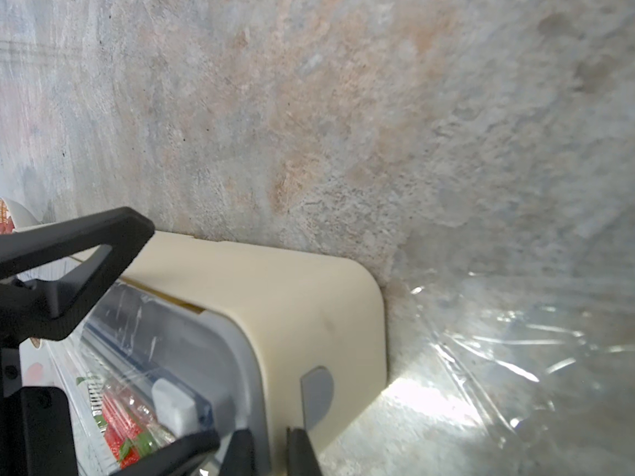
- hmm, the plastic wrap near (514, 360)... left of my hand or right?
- Right
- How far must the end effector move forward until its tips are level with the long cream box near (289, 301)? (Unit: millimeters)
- Approximately 25 millimeters
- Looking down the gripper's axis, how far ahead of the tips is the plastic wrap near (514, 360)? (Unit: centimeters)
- Approximately 1.7 centimeters
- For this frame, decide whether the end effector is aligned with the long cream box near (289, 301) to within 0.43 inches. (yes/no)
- No
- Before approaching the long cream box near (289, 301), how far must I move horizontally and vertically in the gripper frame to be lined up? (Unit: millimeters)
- 2 millimeters right / 25 millimeters up
